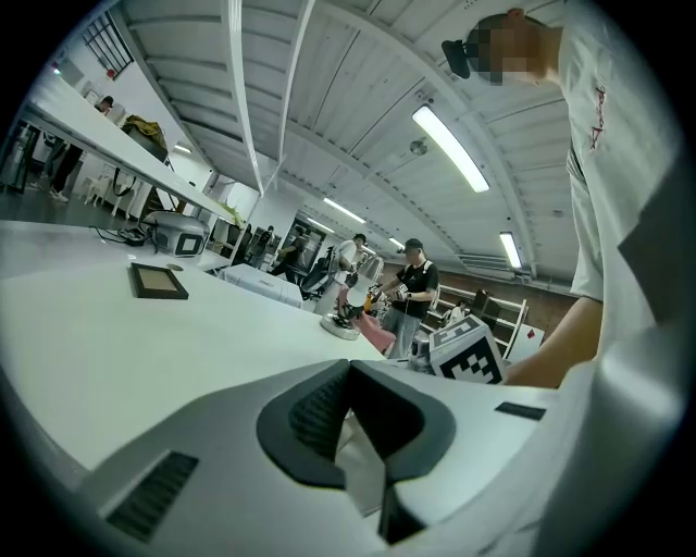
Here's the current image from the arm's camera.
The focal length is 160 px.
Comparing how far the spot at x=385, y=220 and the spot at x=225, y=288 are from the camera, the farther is the spot at x=385, y=220.
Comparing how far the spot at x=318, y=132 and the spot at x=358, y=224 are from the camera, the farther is the spot at x=358, y=224.
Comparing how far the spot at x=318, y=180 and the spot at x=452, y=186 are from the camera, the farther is the spot at x=318, y=180.
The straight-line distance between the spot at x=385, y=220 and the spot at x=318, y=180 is 2.0 m.
